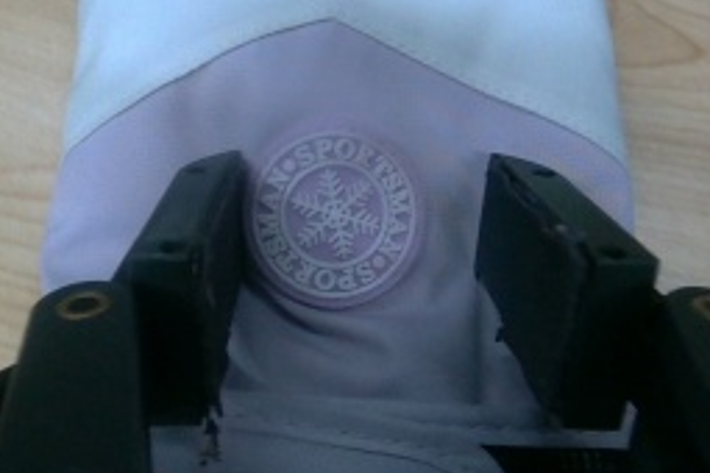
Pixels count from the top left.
the round embossed badge width:
1 inch
the white-backed glove at <346, 18> camera distance:
4 inches
